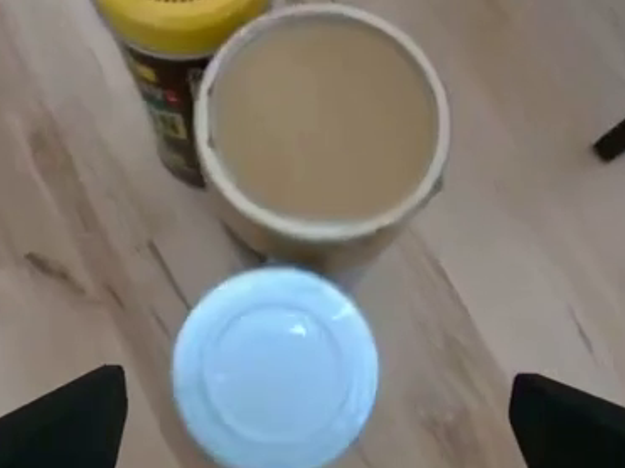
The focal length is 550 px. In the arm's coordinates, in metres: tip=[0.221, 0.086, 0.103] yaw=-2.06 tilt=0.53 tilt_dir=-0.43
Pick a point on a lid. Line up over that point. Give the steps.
Lid: pixel (273, 374)
Spot straight below the gripper: (321, 393)
Gap right in the picture ≈ -0.010 m
Gap up in the picture ≈ 0.004 m
Picture right, in the arm's axes = (cos(yaw), sin(yaw)) = (cos(-2.06), sin(-2.06)) = (-0.470, -0.883)
Picture up, in the arm's axes = (-sin(yaw), cos(yaw)) = (0.883, -0.470)
Move = gap right × picture right + gap up × picture up = -0.010 × (-0.470, -0.883) + 0.004 × (0.883, -0.470) = (0.008, 0.007) m
Goal = tip + move = (0.221, 0.086) + (0.008, 0.007) = (0.229, 0.093) m
Distance to move = √(0.008² + 0.007²) = 0.011 m
Lined up before moving (within 0.02 m)? 0.011 < 0.02, so yes
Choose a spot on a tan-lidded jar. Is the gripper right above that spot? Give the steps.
Tan-lidded jar: pixel (322, 122)
Spot straight below the gripper: (321, 393)
Gap right in the picture ≈ 0.000 m
Gap up in the picture ≈ 0.061 m
Picture right, in the arm's axes = (cos(yaw), sin(yaw)) = (cos(-2.06), sin(-2.06)) = (-0.470, -0.883)
Picture up, in the arm's axes = (-sin(yaw), cos(yaw)) = (0.883, -0.470)
Move = gap right × picture right + gap up × picture up = 0.000 × (-0.470, -0.883) + 0.061 × (0.883, -0.470) = (0.054, -0.029) m
Goal = tip + move = (0.221, 0.086) + (0.054, -0.029) = (0.275, 0.057) m
Distance to move = √(0.054² + (-0.029)²) = 0.061 m
Lined up (within 0.02 m)? 0.061 ≥ 0.02, so no
